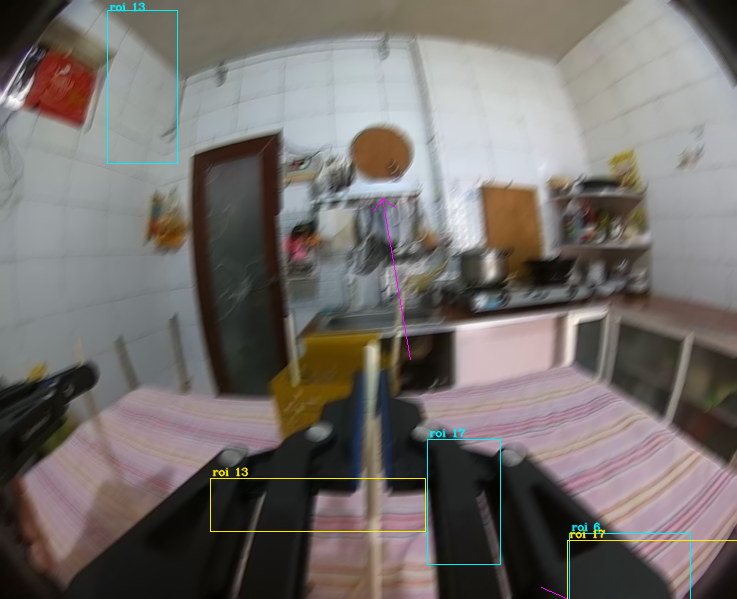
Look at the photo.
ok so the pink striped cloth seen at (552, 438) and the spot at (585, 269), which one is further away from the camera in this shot the spot at (585, 269)
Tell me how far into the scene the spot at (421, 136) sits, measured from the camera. 1.52 meters
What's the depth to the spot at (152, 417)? 0.41 meters
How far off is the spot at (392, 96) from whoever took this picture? 1.48 meters
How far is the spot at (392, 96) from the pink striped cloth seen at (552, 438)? 1.93 meters
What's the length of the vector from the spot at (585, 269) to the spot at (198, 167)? 2.79 meters
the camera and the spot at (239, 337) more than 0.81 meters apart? yes
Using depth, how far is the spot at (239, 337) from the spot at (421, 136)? 1.72 meters
